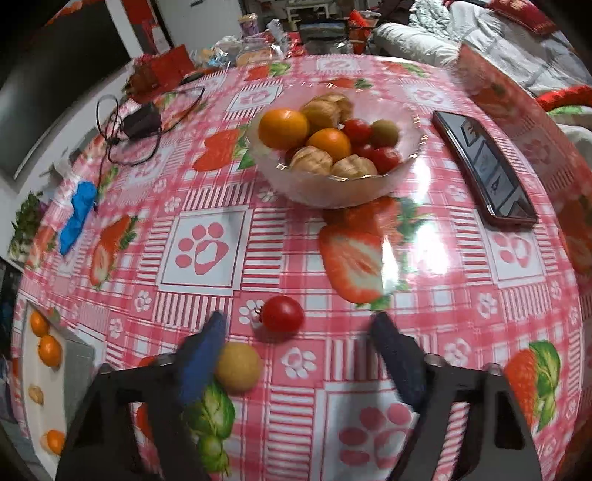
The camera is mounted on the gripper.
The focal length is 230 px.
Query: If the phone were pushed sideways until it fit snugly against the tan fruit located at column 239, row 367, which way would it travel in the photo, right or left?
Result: left
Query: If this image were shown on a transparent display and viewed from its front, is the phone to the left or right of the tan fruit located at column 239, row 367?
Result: right
